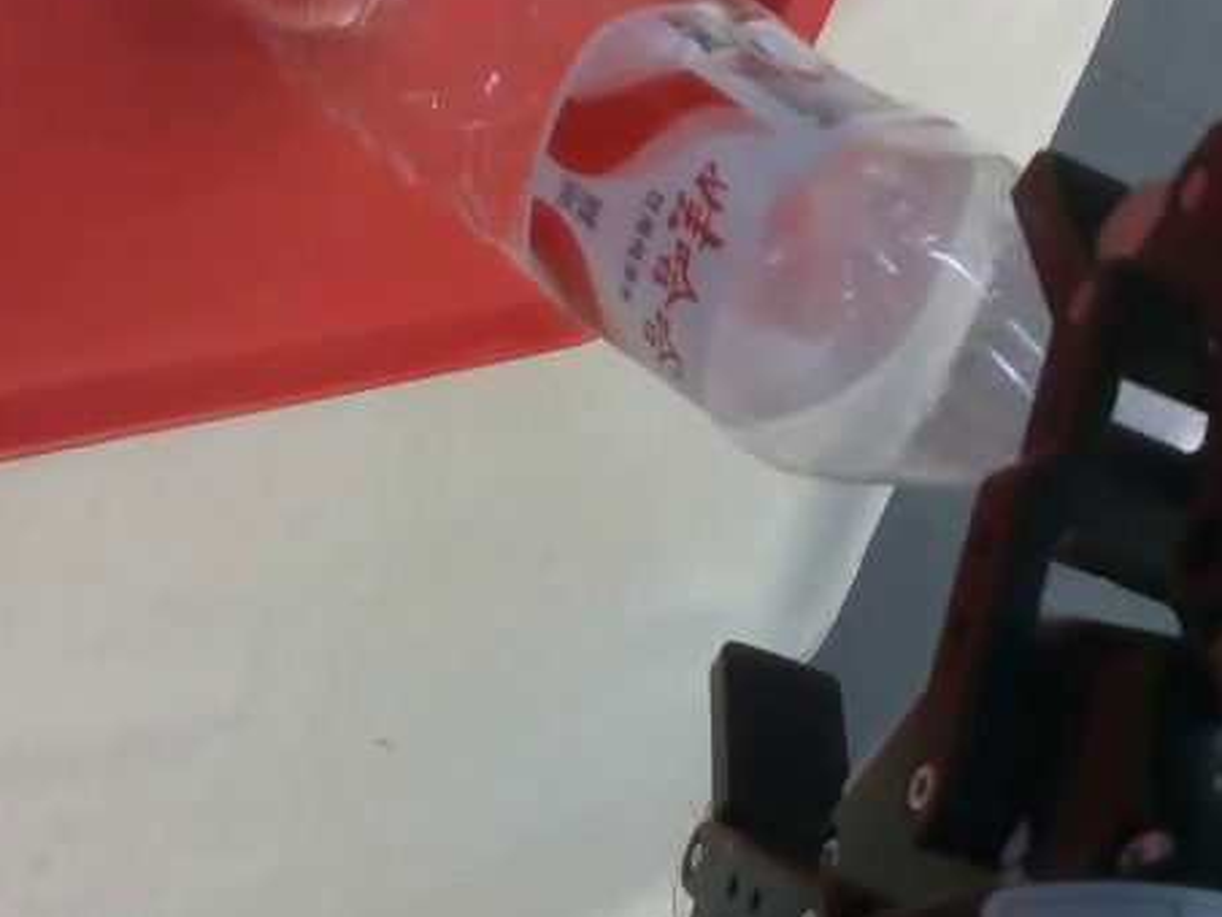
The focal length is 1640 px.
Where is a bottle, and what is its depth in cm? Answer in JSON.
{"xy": [793, 242], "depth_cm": 26.3}
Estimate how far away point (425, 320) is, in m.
0.459
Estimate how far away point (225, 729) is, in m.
0.522
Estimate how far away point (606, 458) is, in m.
0.579
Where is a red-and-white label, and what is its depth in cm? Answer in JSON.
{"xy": [696, 112], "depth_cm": 27.2}
